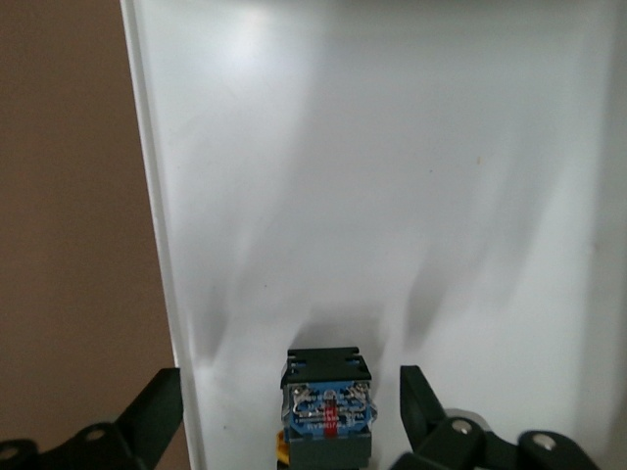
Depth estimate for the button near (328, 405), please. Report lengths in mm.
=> 140 millimeters
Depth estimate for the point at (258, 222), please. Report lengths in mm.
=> 156 millimeters
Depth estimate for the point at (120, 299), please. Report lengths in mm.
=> 234 millimeters
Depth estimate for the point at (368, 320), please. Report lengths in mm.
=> 168 millimeters
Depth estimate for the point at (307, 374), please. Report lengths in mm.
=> 146 millimeters
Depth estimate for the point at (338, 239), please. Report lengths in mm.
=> 160 millimeters
